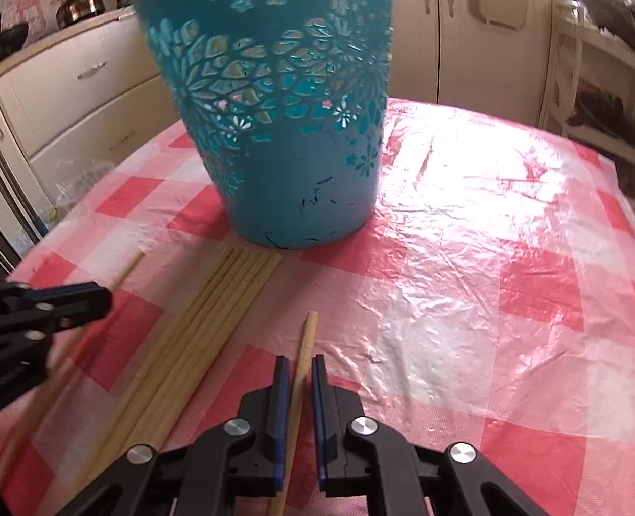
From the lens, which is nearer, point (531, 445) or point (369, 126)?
point (531, 445)

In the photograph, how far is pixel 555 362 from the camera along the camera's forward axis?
0.11m

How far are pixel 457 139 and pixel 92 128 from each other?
1208mm

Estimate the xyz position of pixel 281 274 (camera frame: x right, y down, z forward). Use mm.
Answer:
(-20, 9, 169)

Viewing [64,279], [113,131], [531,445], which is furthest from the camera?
[113,131]

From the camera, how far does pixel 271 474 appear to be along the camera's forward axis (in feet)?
0.20

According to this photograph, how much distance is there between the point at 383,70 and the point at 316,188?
0.226 ft

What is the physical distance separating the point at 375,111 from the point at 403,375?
0.12 meters

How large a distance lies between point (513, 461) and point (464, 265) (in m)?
0.10

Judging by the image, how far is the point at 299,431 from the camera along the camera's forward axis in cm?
10.8

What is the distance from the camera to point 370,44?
110mm

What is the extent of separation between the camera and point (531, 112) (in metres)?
0.80

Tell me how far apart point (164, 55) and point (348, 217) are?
0.13 metres

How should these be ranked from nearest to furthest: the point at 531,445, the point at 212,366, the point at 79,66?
1. the point at 531,445
2. the point at 212,366
3. the point at 79,66

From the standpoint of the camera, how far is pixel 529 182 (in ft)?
0.69

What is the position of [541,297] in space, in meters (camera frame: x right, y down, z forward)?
(0.122, 0.018, 0.138)

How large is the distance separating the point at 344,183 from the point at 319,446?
0.398 ft

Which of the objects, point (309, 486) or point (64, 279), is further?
point (64, 279)

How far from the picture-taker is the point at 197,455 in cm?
6.2

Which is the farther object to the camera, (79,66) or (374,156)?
(79,66)

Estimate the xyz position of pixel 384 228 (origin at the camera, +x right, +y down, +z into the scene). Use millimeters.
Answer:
(41, -18, 187)

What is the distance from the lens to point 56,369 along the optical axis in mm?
130

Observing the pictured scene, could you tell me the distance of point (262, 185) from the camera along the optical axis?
14.8 centimetres
